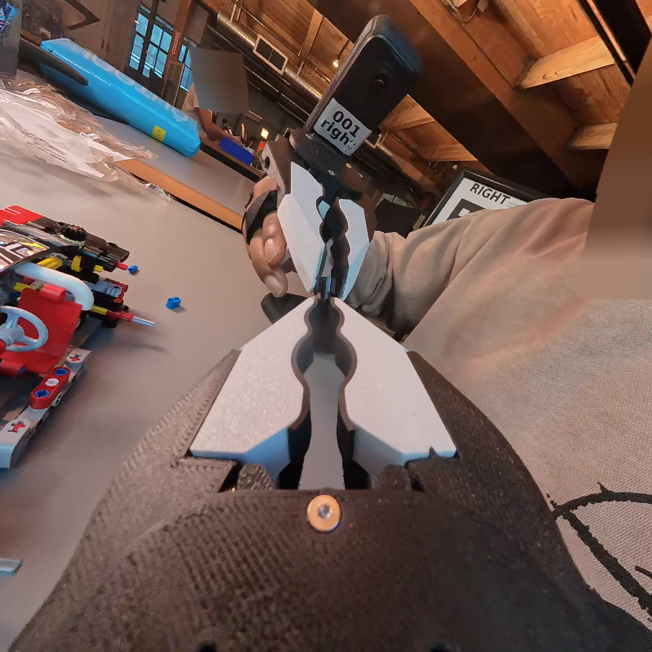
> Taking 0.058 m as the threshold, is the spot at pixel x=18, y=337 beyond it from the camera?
yep
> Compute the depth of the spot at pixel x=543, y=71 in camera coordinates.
around 303.9 cm
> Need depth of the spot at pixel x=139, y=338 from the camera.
around 22.2 cm
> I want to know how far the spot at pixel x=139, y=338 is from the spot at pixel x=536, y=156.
around 522.4 cm
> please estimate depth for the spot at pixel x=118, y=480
around 5.9 cm
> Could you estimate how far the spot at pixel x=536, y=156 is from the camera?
around 376.2 cm
